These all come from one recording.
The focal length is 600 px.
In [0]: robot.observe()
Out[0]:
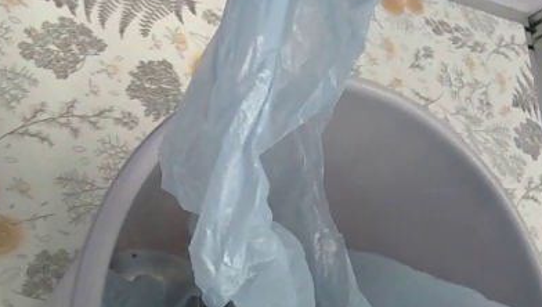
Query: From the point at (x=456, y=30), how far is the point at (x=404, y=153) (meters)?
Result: Approximately 0.548m
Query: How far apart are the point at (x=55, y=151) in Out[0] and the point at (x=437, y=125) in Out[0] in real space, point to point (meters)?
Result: Approximately 0.307m
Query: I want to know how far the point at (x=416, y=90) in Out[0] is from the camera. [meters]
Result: Approximately 0.731m
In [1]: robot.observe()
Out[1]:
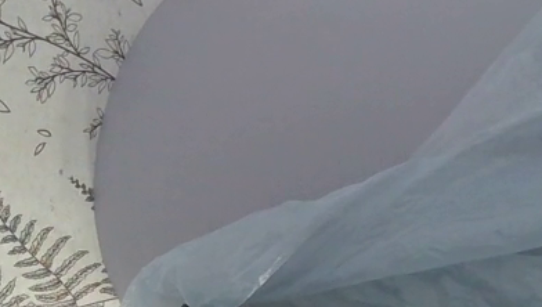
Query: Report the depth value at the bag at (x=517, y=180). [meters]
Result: Approximately 0.124m
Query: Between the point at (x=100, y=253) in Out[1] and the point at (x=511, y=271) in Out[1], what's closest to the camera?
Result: The point at (x=511, y=271) in Out[1]
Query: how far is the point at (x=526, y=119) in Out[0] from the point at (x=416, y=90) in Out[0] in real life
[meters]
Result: Approximately 0.196m
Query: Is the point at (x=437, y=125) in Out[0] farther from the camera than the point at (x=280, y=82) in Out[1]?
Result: Yes
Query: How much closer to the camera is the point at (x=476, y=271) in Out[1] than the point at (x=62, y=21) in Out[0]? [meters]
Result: 0.391m
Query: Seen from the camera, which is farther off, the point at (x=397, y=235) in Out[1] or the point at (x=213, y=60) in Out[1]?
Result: The point at (x=213, y=60) in Out[1]
